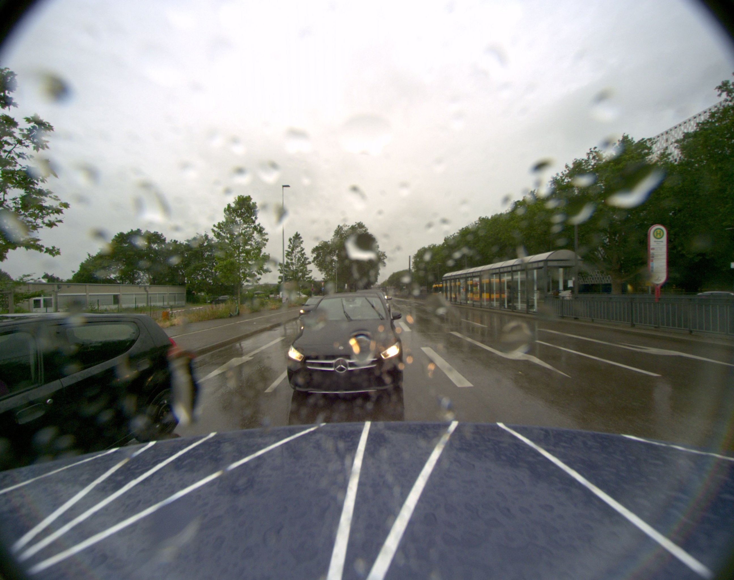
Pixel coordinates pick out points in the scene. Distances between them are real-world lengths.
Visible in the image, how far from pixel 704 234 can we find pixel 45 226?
49.0 m

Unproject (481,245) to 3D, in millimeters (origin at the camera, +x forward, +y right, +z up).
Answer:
(54217, 23814, 9825)

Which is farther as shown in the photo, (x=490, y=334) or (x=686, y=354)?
(x=490, y=334)

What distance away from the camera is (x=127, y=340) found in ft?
8.64

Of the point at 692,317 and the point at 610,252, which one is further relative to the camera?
the point at 610,252

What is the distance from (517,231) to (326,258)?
3831 cm

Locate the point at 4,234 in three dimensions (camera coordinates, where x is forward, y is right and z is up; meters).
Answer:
(7.07, -9.98, 1.60)

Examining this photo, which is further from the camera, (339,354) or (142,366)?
(339,354)

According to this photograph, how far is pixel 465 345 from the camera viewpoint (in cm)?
740

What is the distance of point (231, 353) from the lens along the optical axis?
297 inches

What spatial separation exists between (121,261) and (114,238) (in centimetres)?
533

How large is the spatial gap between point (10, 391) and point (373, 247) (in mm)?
62522

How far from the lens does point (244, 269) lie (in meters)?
18.3

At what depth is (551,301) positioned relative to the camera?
12.0 metres

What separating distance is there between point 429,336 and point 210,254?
2420 inches

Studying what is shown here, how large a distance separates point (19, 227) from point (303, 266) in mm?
23624

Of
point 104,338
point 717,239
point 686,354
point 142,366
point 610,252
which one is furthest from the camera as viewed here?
point 610,252

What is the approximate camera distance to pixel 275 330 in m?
12.2

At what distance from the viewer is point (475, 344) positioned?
24.8 ft

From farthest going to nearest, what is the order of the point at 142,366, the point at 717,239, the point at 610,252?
1. the point at 610,252
2. the point at 717,239
3. the point at 142,366

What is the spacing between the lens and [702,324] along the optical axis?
6451 mm

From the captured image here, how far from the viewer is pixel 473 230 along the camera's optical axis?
57352 mm

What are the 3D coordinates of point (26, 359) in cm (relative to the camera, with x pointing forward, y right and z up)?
(192, -255, -50)
